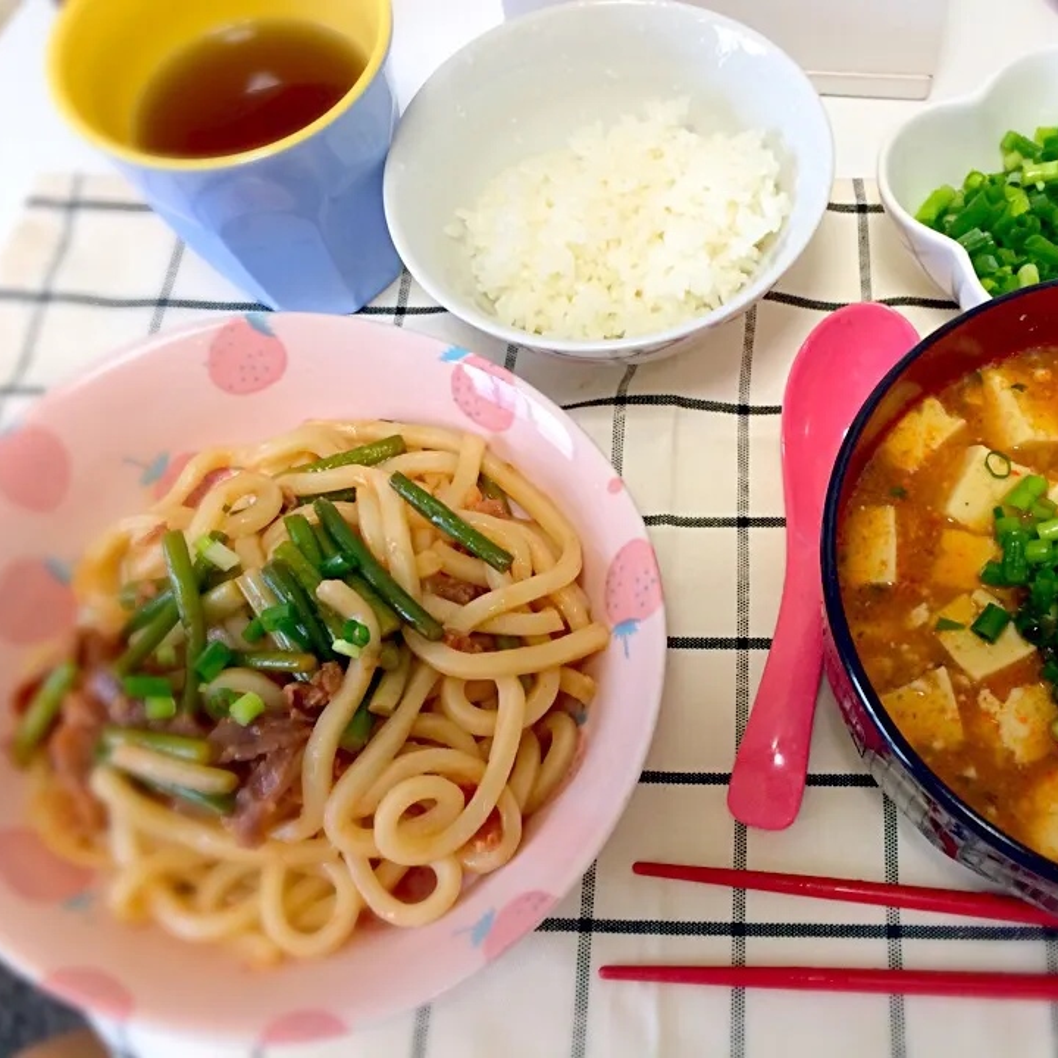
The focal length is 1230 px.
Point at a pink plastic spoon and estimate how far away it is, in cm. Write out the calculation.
Pixel: (798, 622)
Edge pixels: (758, 825), (855, 304)
Apparent size = √((855 - 758)² + (825 - 304)²) = 530 px
True size ≈ 14.1 cm
Distance = focal length × true size / apparent size = 1230 × 14.1 / 530 = 32.7 cm
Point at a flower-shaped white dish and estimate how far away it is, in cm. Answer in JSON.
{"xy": [1039, 106], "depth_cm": 37.4}
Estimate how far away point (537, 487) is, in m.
0.32
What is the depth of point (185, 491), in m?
0.31
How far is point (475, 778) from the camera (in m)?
0.29
